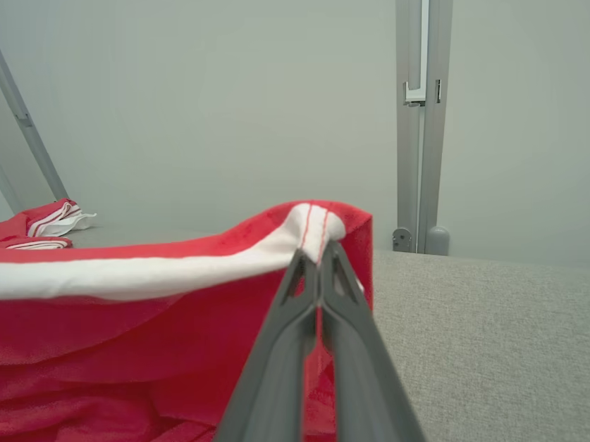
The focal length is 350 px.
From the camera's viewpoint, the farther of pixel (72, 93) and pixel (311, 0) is pixel (72, 93).
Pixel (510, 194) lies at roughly 55.4 cm from the camera.
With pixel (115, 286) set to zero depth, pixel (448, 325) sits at 14.5 cm.
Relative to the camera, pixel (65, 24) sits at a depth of 74.0 cm.
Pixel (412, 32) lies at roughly 50.4 cm from the camera.
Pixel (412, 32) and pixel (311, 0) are 16.2 cm apart.
